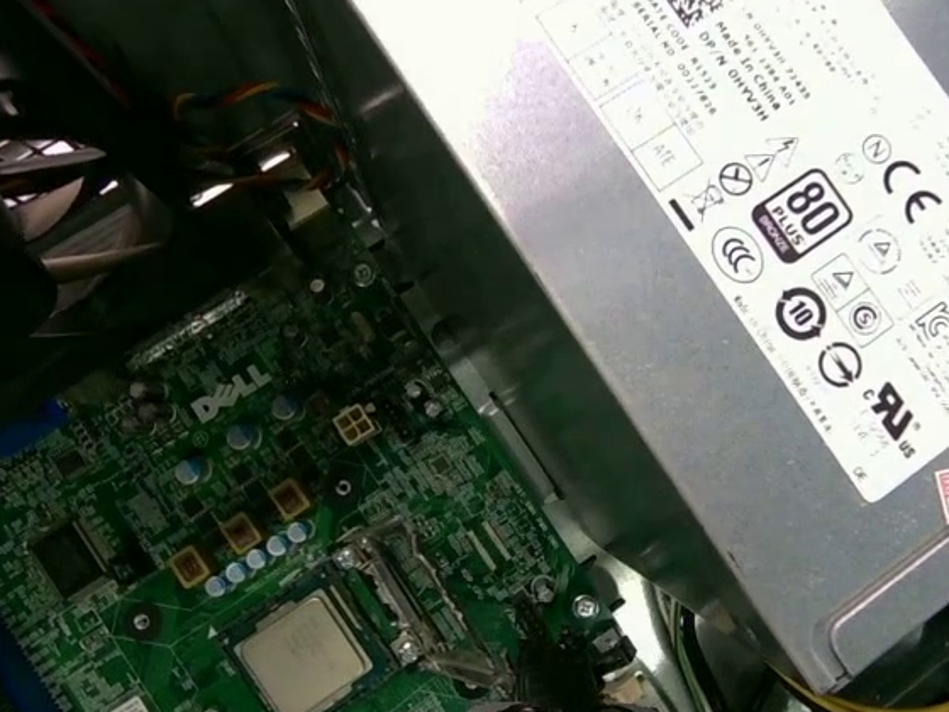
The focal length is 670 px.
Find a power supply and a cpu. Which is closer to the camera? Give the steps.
Power supply: pixel (685, 324), depth ≈ 8.4 cm
Cpu: pixel (304, 655), depth ≈ 20.2 cm
Comparison: 8.4 < 20.2
Closer: power supply
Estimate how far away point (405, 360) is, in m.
0.218
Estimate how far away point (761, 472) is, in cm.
8.3
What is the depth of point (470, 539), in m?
0.214
